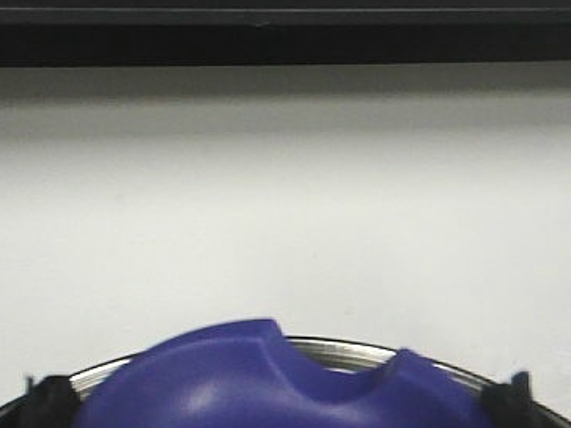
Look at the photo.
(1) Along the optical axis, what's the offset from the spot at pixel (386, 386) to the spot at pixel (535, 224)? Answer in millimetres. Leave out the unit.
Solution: 334
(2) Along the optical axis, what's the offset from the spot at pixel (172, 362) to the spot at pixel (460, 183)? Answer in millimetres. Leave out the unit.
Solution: 316
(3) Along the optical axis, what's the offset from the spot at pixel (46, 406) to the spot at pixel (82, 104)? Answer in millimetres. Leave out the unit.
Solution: 271
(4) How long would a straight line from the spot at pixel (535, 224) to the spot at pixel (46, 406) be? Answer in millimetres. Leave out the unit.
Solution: 385
